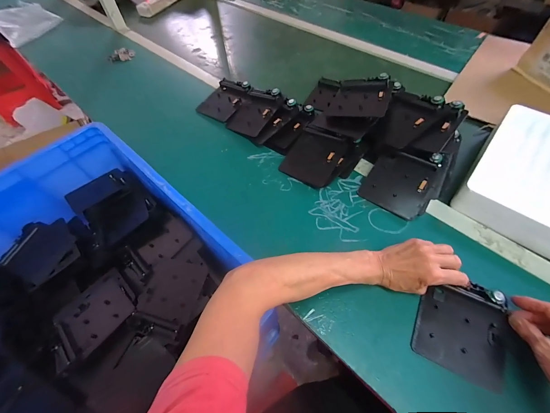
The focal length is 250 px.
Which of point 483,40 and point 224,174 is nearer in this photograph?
point 224,174

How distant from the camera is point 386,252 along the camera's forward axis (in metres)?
0.394

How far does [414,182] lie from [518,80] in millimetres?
577

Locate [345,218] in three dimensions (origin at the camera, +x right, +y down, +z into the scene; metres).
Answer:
(0.131, 0.021, 0.470)

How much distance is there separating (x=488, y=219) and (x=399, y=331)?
0.832ft

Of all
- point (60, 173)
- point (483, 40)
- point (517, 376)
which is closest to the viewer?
point (517, 376)

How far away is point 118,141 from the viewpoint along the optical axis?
55.0 cm

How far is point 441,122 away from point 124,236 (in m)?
0.674

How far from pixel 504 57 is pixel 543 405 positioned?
87.9cm

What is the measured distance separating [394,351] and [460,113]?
0.431m

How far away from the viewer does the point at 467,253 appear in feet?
1.406

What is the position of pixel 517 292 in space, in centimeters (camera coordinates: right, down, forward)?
(36.8, 13.0, 38.4)

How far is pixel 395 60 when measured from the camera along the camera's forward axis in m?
0.783

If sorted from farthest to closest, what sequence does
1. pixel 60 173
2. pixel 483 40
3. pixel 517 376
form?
pixel 483 40
pixel 60 173
pixel 517 376

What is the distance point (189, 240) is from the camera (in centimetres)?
52.7

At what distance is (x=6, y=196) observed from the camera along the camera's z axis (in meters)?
0.533

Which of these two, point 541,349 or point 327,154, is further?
point 327,154

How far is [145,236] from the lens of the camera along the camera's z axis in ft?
1.810

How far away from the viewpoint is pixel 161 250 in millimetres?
529

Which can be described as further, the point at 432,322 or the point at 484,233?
the point at 484,233

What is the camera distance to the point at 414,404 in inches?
12.58

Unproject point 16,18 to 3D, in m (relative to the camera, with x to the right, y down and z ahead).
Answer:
(-1.019, -0.737, 0.997)

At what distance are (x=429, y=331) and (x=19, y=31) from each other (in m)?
1.628
